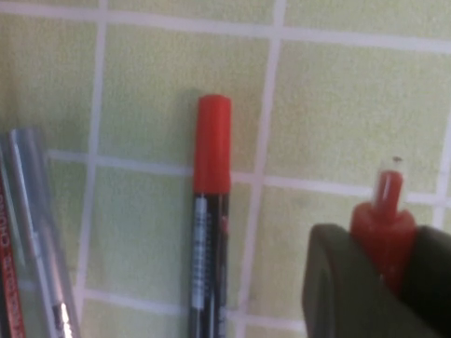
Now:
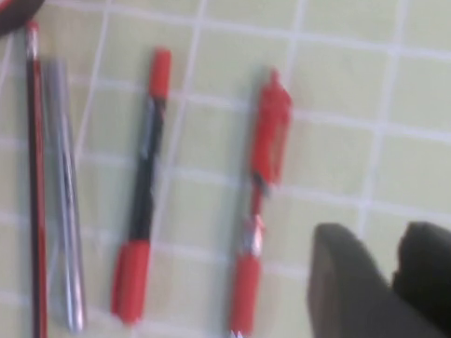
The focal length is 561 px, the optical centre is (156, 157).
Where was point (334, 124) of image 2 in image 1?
out of view
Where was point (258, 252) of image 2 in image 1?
out of view
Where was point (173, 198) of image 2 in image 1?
out of view
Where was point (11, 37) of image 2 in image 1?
out of view
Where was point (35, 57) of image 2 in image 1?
out of view
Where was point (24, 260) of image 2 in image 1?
out of view
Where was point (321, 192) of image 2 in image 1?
out of view
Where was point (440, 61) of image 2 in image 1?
out of view
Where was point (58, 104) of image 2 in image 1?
[34, 209]
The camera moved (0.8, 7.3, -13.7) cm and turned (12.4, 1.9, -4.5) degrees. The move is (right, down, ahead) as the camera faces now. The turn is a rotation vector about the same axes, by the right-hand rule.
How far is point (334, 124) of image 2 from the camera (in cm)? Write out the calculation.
Match in image 1: out of view, so can't triangulate
Depth ~ 28.0 cm
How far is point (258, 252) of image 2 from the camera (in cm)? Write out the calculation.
Match in image 1: out of view, so can't triangulate
Depth ~ 27.4 cm
